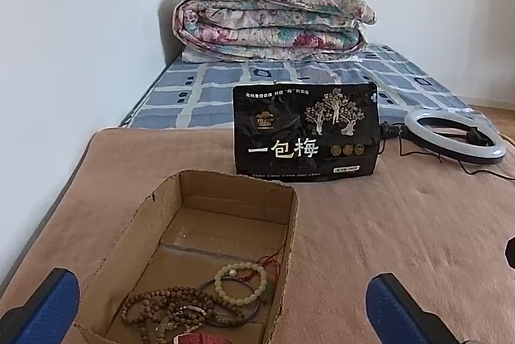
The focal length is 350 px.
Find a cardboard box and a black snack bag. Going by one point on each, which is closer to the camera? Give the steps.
Cardboard box: pixel (200, 222), depth ≈ 46.1 cm
Black snack bag: pixel (297, 131), depth ≈ 52.3 cm
Compare the depths: 46.1 < 52.3
Closer to the camera: cardboard box
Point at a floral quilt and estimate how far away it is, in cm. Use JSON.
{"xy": [275, 17], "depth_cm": 113.8}
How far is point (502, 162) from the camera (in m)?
0.558
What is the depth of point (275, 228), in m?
0.449
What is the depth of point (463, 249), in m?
0.381
